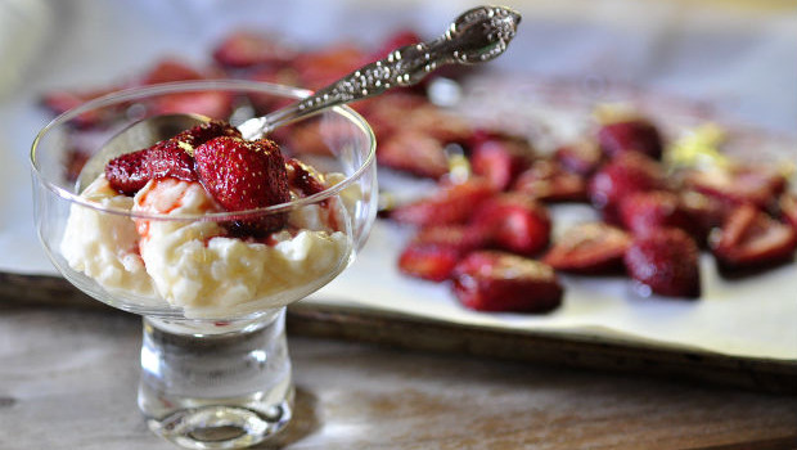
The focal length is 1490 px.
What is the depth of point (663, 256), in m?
0.47
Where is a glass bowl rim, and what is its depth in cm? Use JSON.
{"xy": [205, 88], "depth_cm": 42.0}
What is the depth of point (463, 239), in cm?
48.8
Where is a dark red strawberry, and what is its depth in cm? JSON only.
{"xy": [505, 283], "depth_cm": 45.3}
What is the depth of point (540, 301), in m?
0.46
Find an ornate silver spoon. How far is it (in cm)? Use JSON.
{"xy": [360, 84], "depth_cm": 40.0}
